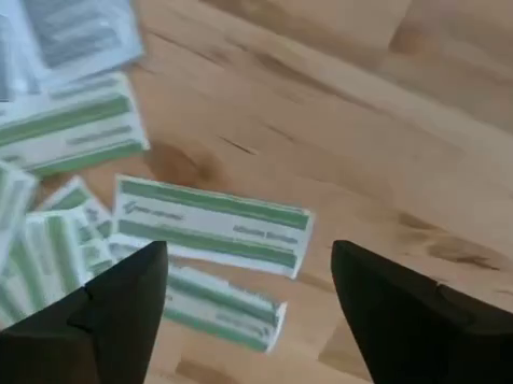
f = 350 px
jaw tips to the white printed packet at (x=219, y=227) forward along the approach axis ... 4.9cm
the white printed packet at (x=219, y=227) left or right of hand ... left
